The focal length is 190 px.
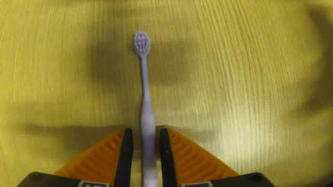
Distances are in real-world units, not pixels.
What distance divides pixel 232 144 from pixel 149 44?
0.121 meters

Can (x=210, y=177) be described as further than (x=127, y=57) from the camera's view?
No

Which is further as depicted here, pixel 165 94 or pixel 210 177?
pixel 165 94

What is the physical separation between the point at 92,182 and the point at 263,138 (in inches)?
5.73

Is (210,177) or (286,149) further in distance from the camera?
(286,149)

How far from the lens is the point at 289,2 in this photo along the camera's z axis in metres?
0.173

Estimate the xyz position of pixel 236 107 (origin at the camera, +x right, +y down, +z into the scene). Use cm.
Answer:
(6.0, 1.6, 15.7)

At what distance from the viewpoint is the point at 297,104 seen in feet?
0.532

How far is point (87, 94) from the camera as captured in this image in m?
0.146

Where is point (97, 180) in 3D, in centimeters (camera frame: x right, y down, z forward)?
(-3.3, 5.3, 8.5)

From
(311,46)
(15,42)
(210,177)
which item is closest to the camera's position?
(210,177)

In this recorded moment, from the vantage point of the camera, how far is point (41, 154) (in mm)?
137

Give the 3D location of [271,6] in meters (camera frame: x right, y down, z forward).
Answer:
(0.121, -0.101, 0.169)

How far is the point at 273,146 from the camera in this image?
0.515 ft

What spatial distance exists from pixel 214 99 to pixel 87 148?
113mm

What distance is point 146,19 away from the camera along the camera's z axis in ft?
0.510

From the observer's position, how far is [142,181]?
14.4 centimetres

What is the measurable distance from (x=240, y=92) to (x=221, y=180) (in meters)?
0.097

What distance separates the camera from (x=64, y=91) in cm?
14.4

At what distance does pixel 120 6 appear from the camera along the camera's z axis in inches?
6.07

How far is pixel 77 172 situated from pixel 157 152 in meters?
0.071

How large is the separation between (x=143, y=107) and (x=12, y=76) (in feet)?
0.424

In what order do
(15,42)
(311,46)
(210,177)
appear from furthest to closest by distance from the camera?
1. (311,46)
2. (15,42)
3. (210,177)
